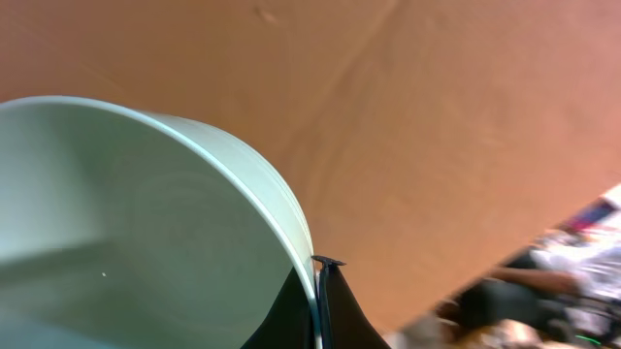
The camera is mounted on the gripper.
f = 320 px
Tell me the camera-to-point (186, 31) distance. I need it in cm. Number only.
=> 38.2
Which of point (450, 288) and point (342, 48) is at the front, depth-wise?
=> point (342, 48)
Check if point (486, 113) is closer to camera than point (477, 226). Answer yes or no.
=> Yes
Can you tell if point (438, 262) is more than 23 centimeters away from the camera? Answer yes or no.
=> Yes
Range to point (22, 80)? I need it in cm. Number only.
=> 43.4
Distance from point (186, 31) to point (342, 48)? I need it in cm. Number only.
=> 19.0
